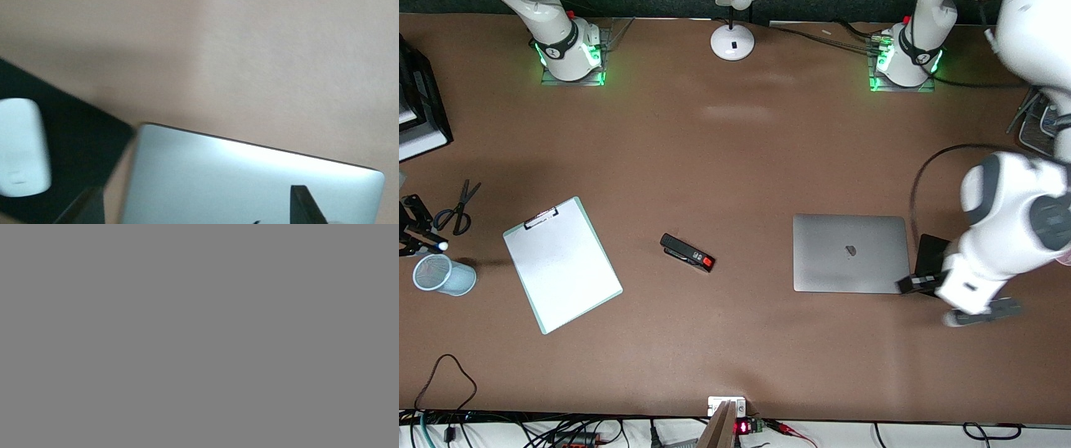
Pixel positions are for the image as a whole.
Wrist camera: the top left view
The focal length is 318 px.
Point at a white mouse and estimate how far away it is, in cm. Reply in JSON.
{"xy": [13, 147], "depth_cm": 34.2}
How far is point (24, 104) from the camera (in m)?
0.348
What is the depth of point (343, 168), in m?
0.388
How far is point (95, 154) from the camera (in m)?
0.371
